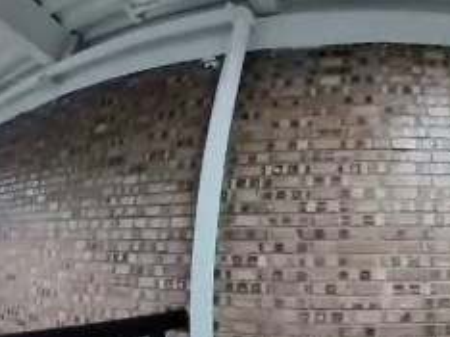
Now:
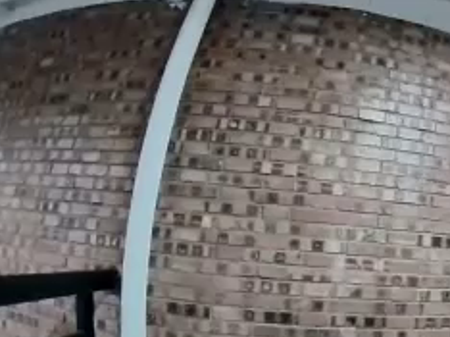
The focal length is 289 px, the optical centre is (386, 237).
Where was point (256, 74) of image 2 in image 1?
[292, 120]
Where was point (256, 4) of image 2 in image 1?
[283, 54]
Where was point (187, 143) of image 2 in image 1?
[238, 191]
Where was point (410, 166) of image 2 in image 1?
[447, 188]
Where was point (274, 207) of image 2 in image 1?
[321, 242]
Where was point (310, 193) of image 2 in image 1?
[354, 226]
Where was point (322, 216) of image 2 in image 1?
[367, 247]
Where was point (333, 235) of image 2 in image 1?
[379, 264]
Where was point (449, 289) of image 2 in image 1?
out of view
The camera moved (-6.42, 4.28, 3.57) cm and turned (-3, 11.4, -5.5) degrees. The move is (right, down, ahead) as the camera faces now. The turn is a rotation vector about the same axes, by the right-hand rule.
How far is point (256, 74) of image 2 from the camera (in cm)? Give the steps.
Same point in image 1: (292, 120)
Lens distortion: too large to triangulate
Depth by eye ≈ 113.5 cm
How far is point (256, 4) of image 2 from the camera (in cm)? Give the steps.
Same point in image 1: (283, 54)
Lens distortion: too large to triangulate
Depth by eye ≈ 114.8 cm
